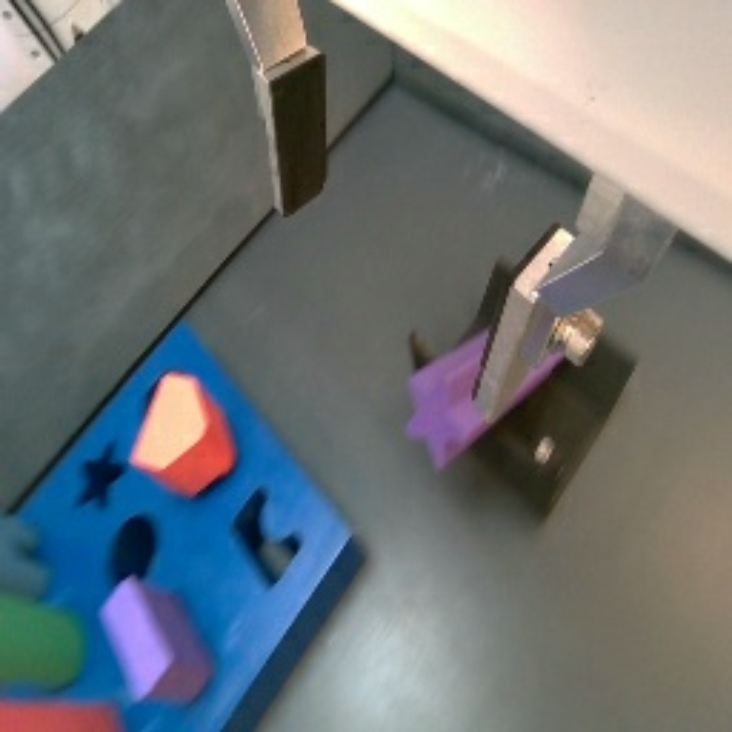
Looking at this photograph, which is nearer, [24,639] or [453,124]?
[24,639]

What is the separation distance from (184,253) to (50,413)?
0.587ft

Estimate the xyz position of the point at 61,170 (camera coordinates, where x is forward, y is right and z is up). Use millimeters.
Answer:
(432, -289, 146)

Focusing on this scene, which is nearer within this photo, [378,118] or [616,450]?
[616,450]

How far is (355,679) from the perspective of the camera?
31.3 centimetres

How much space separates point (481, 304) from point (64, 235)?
40.3 cm

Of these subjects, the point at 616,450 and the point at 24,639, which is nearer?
the point at 24,639

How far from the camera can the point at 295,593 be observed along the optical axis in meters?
0.295

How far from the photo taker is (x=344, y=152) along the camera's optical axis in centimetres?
52.5

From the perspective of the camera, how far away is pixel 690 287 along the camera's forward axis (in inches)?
14.31

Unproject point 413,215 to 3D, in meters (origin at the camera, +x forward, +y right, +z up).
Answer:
(0.464, 0.058, 0.119)

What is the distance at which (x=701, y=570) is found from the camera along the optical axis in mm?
289

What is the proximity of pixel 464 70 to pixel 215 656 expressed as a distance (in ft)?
0.987

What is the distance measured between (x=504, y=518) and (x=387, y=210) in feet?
0.874

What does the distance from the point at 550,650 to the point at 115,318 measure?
448 mm

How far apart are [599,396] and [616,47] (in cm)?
31.3

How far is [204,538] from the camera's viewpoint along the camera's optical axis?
1.068 feet

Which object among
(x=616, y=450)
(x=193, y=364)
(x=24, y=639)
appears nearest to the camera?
(x=24, y=639)

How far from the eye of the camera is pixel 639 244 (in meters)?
0.083

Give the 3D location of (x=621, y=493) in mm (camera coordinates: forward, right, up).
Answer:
(317, 189, -67)

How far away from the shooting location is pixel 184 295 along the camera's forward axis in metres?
0.481

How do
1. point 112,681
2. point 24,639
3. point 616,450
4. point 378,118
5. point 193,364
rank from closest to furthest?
point 24,639 → point 112,681 → point 616,450 → point 193,364 → point 378,118

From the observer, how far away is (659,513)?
30.7 centimetres
